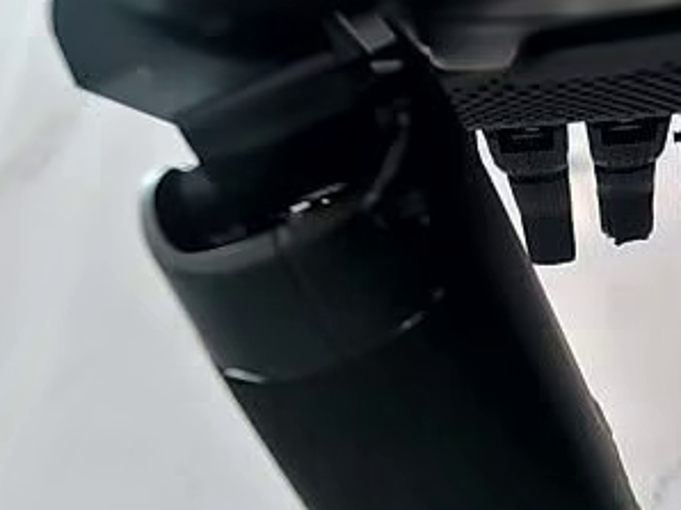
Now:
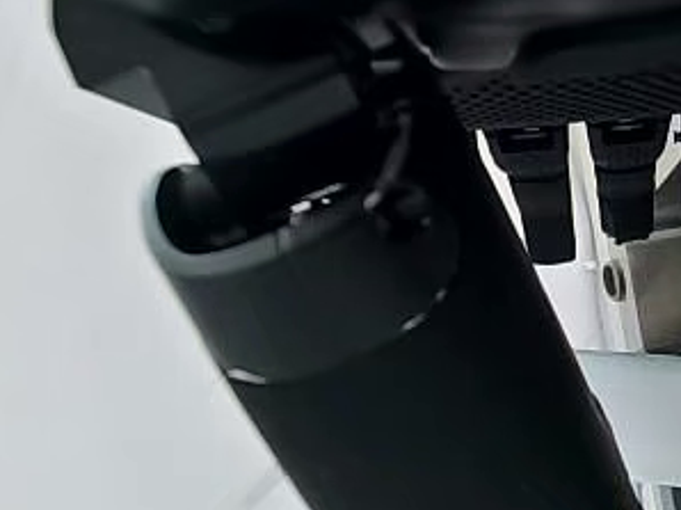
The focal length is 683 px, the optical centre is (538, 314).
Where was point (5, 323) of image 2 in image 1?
hidden
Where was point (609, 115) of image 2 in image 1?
on the gripper
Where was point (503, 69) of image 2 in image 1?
on the gripper
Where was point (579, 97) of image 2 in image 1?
on the gripper
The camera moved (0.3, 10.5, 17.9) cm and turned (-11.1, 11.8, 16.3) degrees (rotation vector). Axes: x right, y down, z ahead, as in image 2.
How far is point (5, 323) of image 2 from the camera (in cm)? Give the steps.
Same point in image 1: hidden, so can't triangulate
Estimated depth ≈ 52.6 cm
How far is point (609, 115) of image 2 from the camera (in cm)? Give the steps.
Same point in image 1: it moves with the camera, so can't triangulate
Estimated depth ≈ 8.5 cm
